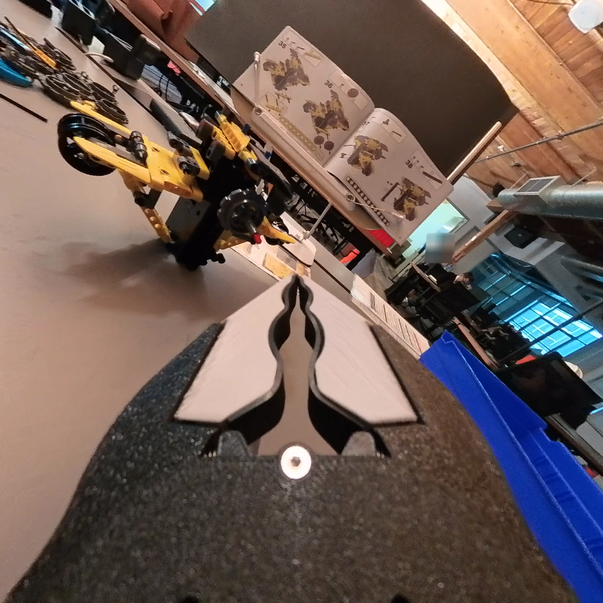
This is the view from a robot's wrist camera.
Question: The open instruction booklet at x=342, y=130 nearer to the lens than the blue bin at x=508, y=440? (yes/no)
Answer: No

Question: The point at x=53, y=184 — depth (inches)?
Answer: Estimated at 8.1 inches.

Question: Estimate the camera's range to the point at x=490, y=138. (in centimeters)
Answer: Maybe 41.2 centimeters.

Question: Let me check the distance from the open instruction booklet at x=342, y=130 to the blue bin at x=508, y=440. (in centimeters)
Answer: ~43.3 centimeters

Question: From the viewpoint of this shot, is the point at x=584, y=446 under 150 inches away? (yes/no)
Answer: Yes

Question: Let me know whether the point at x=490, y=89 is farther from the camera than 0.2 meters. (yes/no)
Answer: Yes

